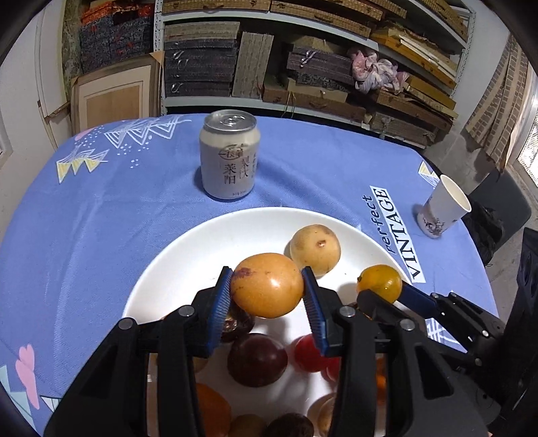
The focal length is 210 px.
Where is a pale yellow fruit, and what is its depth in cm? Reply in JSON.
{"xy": [315, 249], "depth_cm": 16.5}
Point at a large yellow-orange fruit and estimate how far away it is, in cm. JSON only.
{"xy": [267, 285], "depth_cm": 10.0}
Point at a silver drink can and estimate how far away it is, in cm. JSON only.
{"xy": [230, 155], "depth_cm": 19.1}
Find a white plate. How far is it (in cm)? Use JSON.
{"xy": [189, 255], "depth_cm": 16.1}
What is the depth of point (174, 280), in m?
0.149
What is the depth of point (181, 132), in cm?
30.3
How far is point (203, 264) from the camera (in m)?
0.168
